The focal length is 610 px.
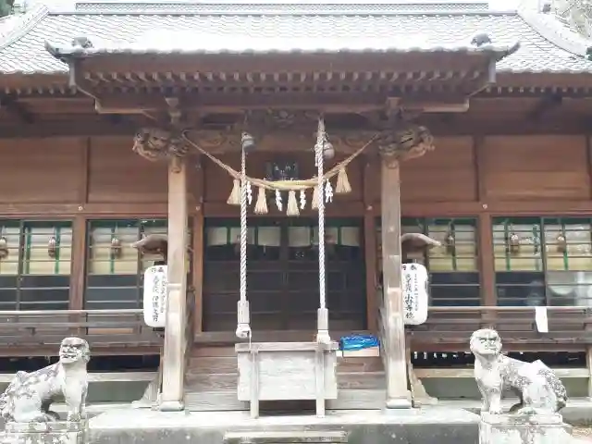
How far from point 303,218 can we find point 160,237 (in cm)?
280

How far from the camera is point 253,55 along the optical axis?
26.2 ft

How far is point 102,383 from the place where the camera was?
10.1m

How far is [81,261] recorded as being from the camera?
10.9 metres

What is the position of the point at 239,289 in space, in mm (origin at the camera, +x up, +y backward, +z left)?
(-1238, -11156, 1036)

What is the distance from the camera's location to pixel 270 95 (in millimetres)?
9016

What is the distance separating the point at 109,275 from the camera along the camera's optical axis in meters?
11.1

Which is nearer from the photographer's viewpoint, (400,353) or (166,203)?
(400,353)

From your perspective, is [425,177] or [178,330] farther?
[425,177]

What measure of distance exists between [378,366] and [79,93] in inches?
253

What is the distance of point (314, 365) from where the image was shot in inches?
332

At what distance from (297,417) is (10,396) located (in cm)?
361

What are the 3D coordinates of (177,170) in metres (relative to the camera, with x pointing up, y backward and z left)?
(0.77, -9.23, 1.79)

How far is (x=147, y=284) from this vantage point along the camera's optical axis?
9555mm

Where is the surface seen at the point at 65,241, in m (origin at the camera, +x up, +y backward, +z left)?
(-0.36, -11.09, 4.18)

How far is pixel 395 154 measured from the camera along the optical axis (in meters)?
9.22

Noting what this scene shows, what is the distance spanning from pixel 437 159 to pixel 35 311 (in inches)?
295

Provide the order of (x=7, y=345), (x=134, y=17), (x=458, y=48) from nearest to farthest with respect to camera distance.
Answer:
(x=458, y=48)
(x=7, y=345)
(x=134, y=17)

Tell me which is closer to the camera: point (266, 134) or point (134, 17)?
point (266, 134)

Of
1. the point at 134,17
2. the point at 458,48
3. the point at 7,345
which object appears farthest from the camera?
the point at 134,17

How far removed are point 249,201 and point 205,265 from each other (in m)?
2.49

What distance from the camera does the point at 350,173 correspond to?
37.1 feet

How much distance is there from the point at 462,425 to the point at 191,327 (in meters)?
4.57
